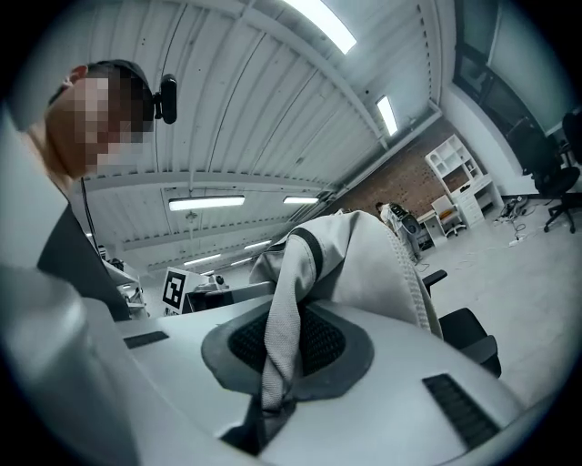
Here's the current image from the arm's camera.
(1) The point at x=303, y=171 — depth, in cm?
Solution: ~307.0 cm.
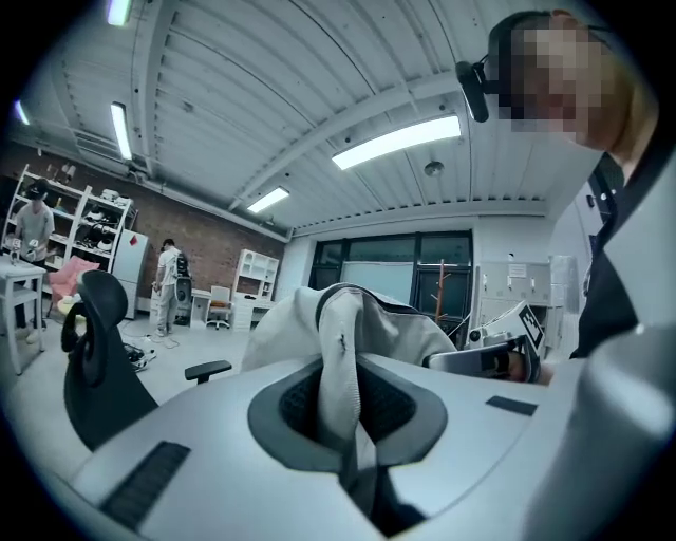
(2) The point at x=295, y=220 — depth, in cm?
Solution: ~409.5 cm.
